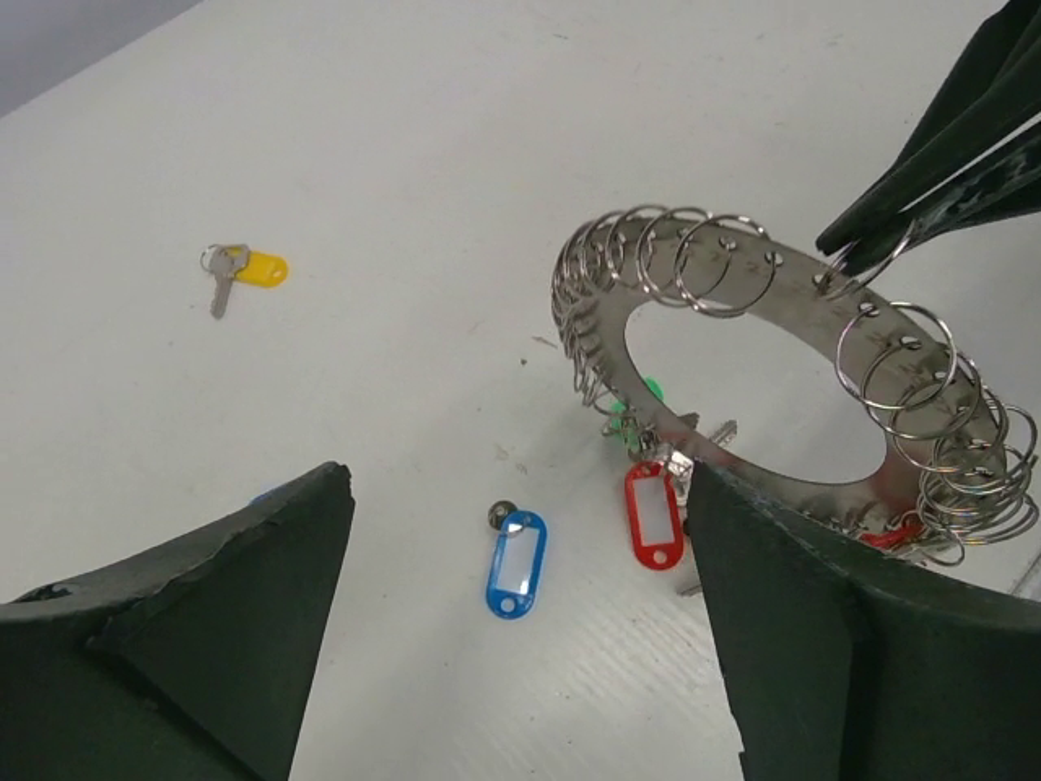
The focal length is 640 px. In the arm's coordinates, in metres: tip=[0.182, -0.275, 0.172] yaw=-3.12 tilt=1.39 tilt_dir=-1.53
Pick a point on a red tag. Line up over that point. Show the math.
Red tag: at (656, 527)
Spot straight below the gripper: (552, 607)
Error right in the image ~ 0.048 m
Error up in the image ~ 0.035 m
Image right, in the arm's axes = (cos(yaw), sin(yaw)) = (cos(-3.12), sin(-3.12)) = (-1.000, -0.022)
Image up, in the arm's axes = (-sin(yaw), cos(yaw)) = (0.022, -1.000)
Move = error right * image right + error up * image up = 0.048 * (-1.000, -0.022) + 0.035 * (0.022, -1.000) = (-0.047, -0.036) m
Goal = tip + move = (0.182, -0.275) + (-0.047, -0.036) = (0.135, -0.311) m
Distance to move = sqrt((-0.047)**2 + (-0.036)**2) = 0.059 m
Lined up before moving (within 0.02 m)? 0.059 >= 0.02, so no
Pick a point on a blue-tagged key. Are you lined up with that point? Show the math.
Blue-tagged key: at (514, 573)
Spot straight below the gripper: (552, 607)
Error right in the image ~ -0.017 m
Error up in the image ~ 0.014 m
Image right, in the arm's axes = (cos(yaw), sin(yaw)) = (cos(-3.12), sin(-3.12)) = (-1.000, -0.022)
Image up, in the arm's axes = (-sin(yaw), cos(yaw)) = (0.022, -1.000)
Move = error right * image right + error up * image up = -0.017 * (-1.000, -0.022) + 0.014 * (0.022, -1.000) = (0.017, -0.014) m
Goal = tip + move = (0.182, -0.275) + (0.017, -0.014) = (0.199, -0.289) m
Distance to move = sqrt(0.017**2 + (-0.014)**2) = 0.022 m
Lined up (within 0.02 m)? 0.022 >= 0.02, so no
